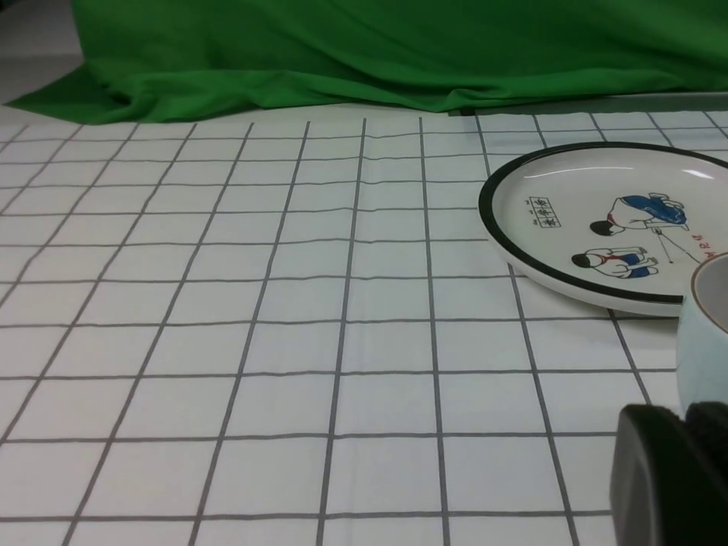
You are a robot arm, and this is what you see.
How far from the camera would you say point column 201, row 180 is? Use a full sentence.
From the viewpoint of this photo, point column 201, row 180 is 50 cm away.

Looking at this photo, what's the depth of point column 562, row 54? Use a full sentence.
From where the picture was taken, point column 562, row 54 is about 59 cm away.

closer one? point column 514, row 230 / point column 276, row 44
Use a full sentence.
Of point column 514, row 230 and point column 276, row 44, the shallower in depth is point column 514, row 230.

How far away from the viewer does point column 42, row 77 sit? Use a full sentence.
The estimated depth of point column 42, row 77 from the camera is 69 cm.

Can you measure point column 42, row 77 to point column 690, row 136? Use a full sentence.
A string stretched from point column 42, row 77 to point column 690, row 136 would measure 59 cm.

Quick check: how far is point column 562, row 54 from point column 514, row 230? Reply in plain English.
Straight-line distance, point column 562, row 54 to point column 514, row 230: 26 cm.

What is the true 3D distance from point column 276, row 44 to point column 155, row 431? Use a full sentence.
A string stretched from point column 276, row 44 to point column 155, row 431 would measure 40 cm.

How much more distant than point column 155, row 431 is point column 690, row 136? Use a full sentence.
How much farther point column 690, row 136 is than point column 155, row 431 from the camera: 22 cm.

